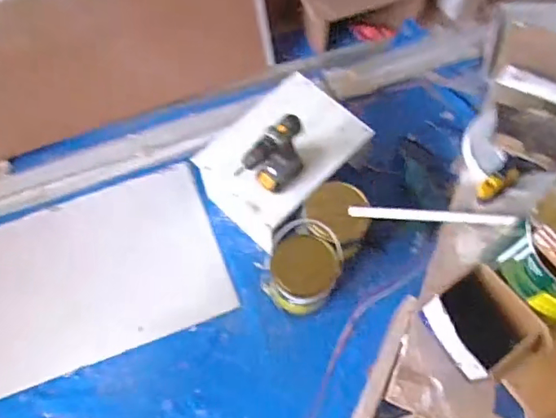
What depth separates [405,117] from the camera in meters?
1.61

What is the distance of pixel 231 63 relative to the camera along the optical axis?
5.314 ft

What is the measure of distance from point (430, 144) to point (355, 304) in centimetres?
53.8

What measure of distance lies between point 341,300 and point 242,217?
346 mm

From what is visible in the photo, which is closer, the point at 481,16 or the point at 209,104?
the point at 209,104

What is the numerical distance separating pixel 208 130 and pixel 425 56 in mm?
765

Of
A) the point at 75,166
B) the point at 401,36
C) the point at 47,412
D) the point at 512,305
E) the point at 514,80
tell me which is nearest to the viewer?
the point at 512,305

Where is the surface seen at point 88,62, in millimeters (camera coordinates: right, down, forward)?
(-536, -414, 1472)

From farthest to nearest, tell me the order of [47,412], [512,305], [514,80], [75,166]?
1. [75,166]
2. [47,412]
3. [514,80]
4. [512,305]

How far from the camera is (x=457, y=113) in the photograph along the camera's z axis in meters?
1.55

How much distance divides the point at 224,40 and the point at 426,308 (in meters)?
1.11

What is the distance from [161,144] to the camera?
4.953ft

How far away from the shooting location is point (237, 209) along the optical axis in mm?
1330

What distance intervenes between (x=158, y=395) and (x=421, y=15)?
4.566 ft

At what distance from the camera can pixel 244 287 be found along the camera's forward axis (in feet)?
4.64

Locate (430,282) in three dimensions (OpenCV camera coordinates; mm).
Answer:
(254, 122, 864)

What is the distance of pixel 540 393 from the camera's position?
76.3 cm

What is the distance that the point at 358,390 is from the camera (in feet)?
4.41

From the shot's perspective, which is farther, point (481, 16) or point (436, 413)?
point (481, 16)

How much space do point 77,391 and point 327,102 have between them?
3.245ft

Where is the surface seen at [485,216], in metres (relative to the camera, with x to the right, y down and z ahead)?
(0.357, 0.013, 0.896)

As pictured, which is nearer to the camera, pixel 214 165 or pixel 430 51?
pixel 214 165

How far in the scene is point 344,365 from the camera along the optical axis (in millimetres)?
1361
